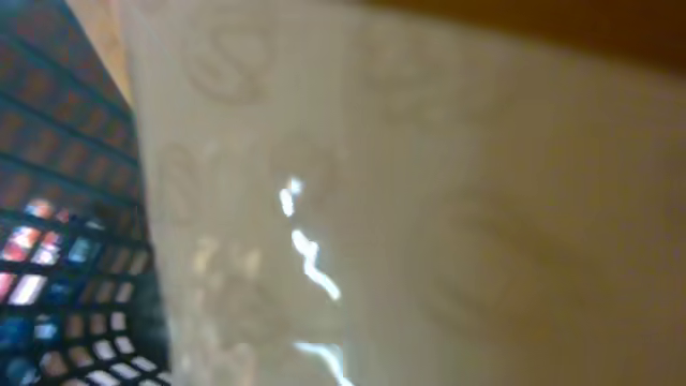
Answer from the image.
[INFO] the spot at <76, 321> z-depth (meters): 0.297
[INFO] 3D distance between the spot at <136, 350> and the spot at <65, 305> (meters): 0.087
[INFO] foreground pick, the spot at <61, 267> vs the spot at <136, 350>: spot at <61, 267>
[INFO] less depth (the spot at <105, 321> vs the spot at <32, 366>): spot at <32, 366>
[INFO] the spot at <76, 321>–the spot at <61, 267> distance (meters): 0.051
